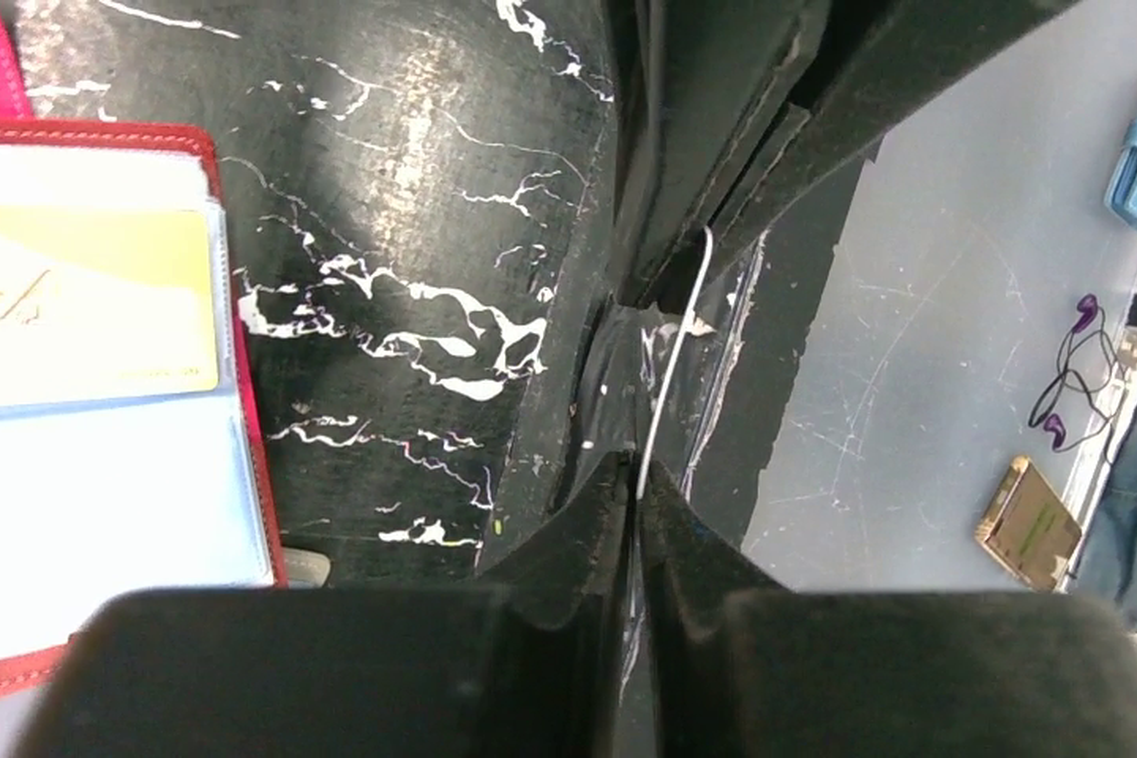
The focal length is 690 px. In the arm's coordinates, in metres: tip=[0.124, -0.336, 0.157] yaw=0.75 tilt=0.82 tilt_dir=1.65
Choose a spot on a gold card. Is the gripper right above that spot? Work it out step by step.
Gold card: at (100, 275)
Where the gripper would land: (428, 348)
Error right in the image ≈ -0.095 m
Error up in the image ≈ 0.035 m
Image right, in the arm's axes = (cos(yaw), sin(yaw)) = (cos(0.75), sin(0.75)) = (0.732, 0.682)
Image up, in the arm's axes = (-sin(yaw), cos(yaw)) = (-0.682, 0.732)
Move = error right * image right + error up * image up = -0.095 * (0.732, 0.682) + 0.035 * (-0.682, 0.732) = (-0.093, -0.039) m
New position = tip + move = (0.124, -0.336) + (-0.093, -0.039) = (0.031, -0.375) m
Distance to move = sqrt((-0.093)^2 + (-0.039)^2) = 0.101 m
Lined up (within 0.02 m)? 0.101 >= 0.02, so no
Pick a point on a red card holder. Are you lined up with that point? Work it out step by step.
Red card holder: at (141, 135)
Where the gripper would land: (428, 348)
Error right in the image ≈ -0.080 m
Error up in the image ≈ 0.074 m
Image right, in the arm's axes = (cos(yaw), sin(yaw)) = (cos(0.75), sin(0.75)) = (0.732, 0.682)
Image up, in the arm's axes = (-sin(yaw), cos(yaw)) = (-0.682, 0.732)
Move = error right * image right + error up * image up = -0.080 * (0.732, 0.682) + 0.074 * (-0.682, 0.732) = (-0.109, 0.000) m
New position = tip + move = (0.124, -0.336) + (-0.109, 0.000) = (0.015, -0.336) m
Distance to move = sqrt((-0.109)^2 + 0.000^2) = 0.109 m
Lined up (within 0.02 m)? 0.109 >= 0.02, so no
